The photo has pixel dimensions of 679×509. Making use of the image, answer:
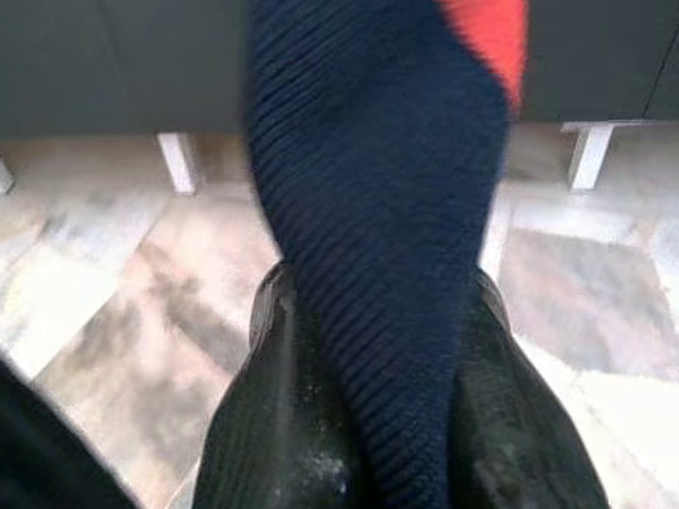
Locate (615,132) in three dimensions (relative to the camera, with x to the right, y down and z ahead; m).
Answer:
(0.544, -0.241, 1.186)

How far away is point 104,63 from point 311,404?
35.51 inches

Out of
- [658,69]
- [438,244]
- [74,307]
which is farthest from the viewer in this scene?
[74,307]

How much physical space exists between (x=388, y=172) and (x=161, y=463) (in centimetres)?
85.7

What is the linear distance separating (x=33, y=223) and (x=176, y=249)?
0.297 meters

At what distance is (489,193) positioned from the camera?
65 millimetres

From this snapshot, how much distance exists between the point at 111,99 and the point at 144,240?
0.280 metres

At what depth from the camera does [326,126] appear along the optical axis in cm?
6.3

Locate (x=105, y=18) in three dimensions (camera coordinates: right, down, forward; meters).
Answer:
(-0.319, -0.322, 0.802)

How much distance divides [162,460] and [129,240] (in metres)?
0.420

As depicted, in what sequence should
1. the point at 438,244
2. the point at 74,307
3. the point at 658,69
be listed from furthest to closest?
1. the point at 74,307
2. the point at 658,69
3. the point at 438,244

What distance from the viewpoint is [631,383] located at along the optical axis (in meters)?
0.859

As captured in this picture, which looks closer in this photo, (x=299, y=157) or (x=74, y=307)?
(x=299, y=157)

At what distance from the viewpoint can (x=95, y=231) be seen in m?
1.095

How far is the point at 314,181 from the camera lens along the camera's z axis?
6.2cm

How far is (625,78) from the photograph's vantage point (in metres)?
0.832

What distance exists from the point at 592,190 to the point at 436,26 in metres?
1.128

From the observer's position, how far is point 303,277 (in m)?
0.063

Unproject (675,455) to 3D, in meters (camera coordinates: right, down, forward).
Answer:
(0.437, 0.262, 0.793)

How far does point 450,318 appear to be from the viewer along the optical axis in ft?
0.199

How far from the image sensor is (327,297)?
6.1 centimetres

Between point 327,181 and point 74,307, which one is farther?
point 74,307

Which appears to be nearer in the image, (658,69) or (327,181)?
(327,181)
